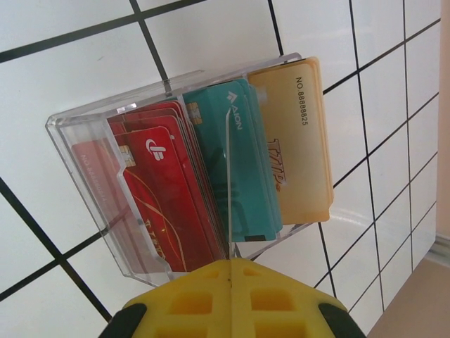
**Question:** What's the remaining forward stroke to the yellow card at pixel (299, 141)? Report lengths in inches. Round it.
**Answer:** 3 in

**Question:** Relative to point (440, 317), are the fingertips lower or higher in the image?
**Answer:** higher

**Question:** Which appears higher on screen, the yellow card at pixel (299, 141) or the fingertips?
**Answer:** the yellow card at pixel (299, 141)

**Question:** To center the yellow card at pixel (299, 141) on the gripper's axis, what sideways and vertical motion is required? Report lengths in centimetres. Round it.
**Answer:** 4 cm to the right, 2 cm up

